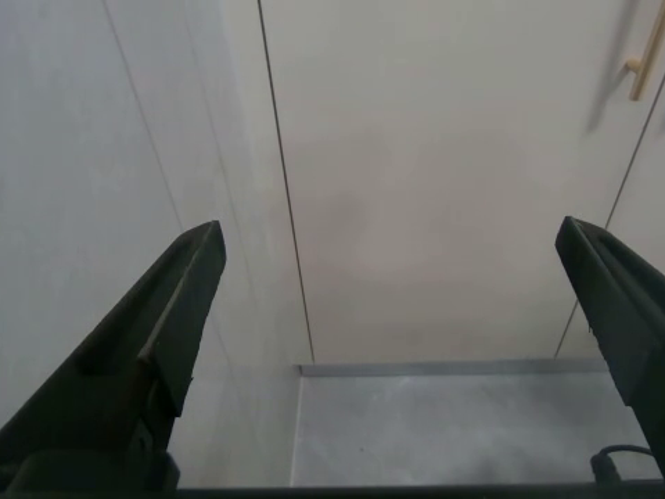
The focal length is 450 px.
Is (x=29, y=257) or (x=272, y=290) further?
(x=272, y=290)

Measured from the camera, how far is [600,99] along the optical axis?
0.435 meters

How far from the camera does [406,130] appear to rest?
46.5 centimetres

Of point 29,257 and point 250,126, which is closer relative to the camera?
point 29,257

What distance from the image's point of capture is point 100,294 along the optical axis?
208 mm

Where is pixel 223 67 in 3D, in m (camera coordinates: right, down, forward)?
(-0.096, -0.162, 0.410)

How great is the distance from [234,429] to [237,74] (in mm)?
335

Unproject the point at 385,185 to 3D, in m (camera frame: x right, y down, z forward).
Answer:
(0.061, -0.073, 0.509)

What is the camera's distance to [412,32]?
40.2 centimetres

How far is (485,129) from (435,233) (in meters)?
0.144

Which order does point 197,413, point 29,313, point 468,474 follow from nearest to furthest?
point 29,313
point 197,413
point 468,474

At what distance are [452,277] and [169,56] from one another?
442mm

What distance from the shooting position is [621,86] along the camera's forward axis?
0.426 m

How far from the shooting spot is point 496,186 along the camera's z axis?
1.655ft

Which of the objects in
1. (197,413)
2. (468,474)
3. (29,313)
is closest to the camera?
(29,313)

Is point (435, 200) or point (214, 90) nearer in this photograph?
point (214, 90)

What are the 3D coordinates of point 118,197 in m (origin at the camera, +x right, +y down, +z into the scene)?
(-0.103, -0.025, 0.224)

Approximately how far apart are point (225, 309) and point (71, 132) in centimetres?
21.8

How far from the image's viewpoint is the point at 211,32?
379 millimetres

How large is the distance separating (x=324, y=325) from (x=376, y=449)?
0.718 ft

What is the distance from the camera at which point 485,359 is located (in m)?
0.722

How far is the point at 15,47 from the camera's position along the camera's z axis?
0.161 m

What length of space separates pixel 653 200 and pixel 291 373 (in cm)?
54.7
